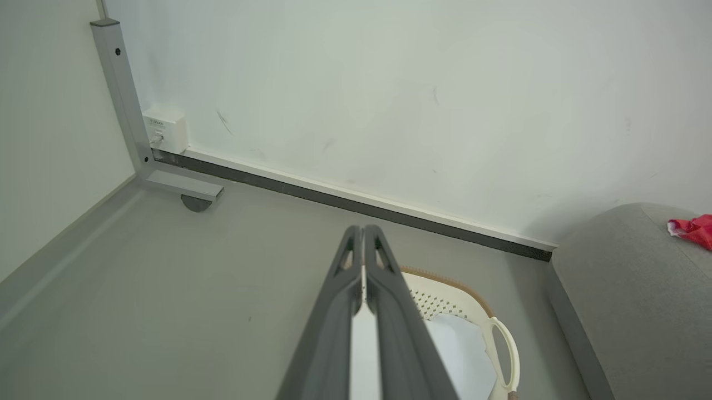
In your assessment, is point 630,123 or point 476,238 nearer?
point 630,123

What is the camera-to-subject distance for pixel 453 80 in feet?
1.829

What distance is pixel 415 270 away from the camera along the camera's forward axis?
0.498 metres

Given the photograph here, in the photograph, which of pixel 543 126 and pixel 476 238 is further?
pixel 476 238

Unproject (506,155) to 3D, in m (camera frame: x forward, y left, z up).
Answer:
(0.646, -0.360, 0.137)

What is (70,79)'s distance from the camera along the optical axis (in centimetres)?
40.3

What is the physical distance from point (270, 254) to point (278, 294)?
10.7 centimetres

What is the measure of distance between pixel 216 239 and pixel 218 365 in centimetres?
28.1

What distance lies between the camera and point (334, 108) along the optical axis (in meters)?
0.623

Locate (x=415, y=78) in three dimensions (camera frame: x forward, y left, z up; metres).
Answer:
(0.563, -0.123, 0.281)

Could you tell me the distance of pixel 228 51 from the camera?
22.41 inches

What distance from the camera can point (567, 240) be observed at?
2.165ft

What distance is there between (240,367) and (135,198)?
1.625 ft

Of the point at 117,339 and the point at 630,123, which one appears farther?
the point at 630,123

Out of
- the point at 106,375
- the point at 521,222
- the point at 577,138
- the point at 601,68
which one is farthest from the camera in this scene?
the point at 521,222

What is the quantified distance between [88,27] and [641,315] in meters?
1.041

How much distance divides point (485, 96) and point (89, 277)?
34.22 inches

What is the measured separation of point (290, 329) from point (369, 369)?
7.24 inches

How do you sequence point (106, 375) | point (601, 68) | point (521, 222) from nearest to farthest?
point (106, 375) < point (601, 68) < point (521, 222)

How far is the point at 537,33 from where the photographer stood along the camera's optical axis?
1.603 ft

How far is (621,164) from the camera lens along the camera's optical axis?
623mm

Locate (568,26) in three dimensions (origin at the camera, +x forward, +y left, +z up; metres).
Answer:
(0.474, -0.387, 0.341)

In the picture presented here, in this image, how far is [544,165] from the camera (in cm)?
65.1
